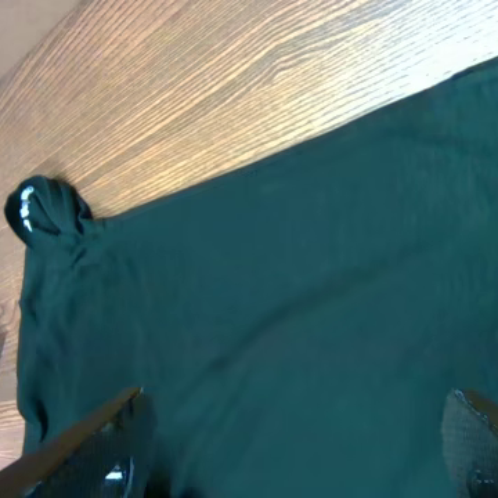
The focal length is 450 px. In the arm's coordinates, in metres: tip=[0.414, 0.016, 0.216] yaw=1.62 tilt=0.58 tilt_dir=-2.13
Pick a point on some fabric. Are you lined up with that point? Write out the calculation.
Fabric: at (327, 288)
Spot straight below the gripper: (462, 269)
Offset right in the image ≈ -0.097 m
Offset up in the image ≈ -0.023 m
Image right, in the arm's axes = (cos(yaw), sin(yaw)) = (cos(1.62), sin(1.62)) = (-0.049, 0.999)
Image up, in the arm's axes = (-sin(yaw), cos(yaw)) = (-0.999, -0.049)
Move = offset right × image right + offset up × image up = -0.097 × (-0.049, 0.999) + (-0.023) × (-0.999, -0.049) = (0.028, -0.096) m
Goal = tip + move = (0.414, 0.016) + (0.028, -0.096) = (0.442, -0.080) m
Length of the move = √(0.028² + (-0.096)²) = 0.100 m
Lined up (within 0.02 m)? 0.100 ≥ 0.02, so no
